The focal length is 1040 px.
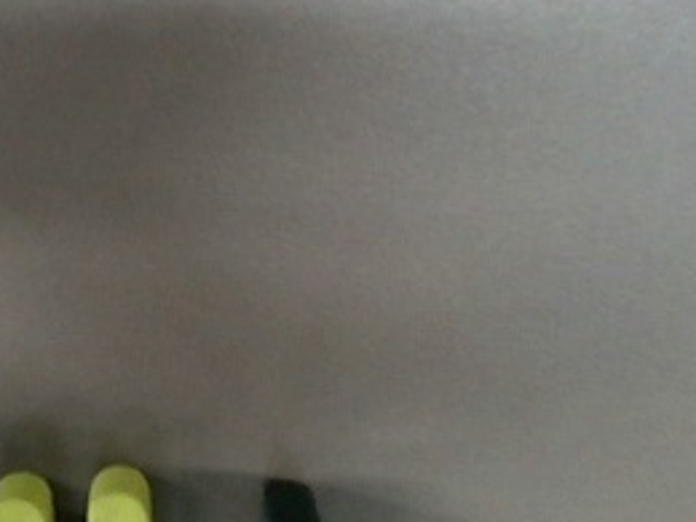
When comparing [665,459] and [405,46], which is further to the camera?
[665,459]

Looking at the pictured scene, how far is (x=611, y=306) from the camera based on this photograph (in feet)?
0.517

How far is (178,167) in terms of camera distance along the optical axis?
0.141 metres

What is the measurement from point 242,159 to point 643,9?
0.058 meters

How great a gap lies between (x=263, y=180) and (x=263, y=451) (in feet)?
0.134

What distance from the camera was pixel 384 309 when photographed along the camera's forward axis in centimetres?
15.2

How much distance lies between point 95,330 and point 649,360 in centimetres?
8.0

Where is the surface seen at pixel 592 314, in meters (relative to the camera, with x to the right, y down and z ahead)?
(0.034, 0.007, 0.158)

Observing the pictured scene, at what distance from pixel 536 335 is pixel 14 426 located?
77mm

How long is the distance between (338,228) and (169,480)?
0.148 feet

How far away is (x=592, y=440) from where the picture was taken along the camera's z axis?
164 millimetres

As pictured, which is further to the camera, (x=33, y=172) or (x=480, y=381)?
(x=480, y=381)

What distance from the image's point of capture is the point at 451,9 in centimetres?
14.1

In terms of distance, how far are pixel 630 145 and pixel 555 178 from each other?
0.011 meters

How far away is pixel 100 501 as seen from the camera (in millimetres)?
146

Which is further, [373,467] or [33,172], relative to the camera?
[373,467]

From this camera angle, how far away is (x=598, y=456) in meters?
0.165

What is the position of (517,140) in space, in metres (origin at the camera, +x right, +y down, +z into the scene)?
(0.023, -0.017, 0.148)

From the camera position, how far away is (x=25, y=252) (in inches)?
5.54

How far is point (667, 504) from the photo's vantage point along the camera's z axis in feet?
0.554

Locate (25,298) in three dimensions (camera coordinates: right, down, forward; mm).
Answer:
(-45, 6, 143)
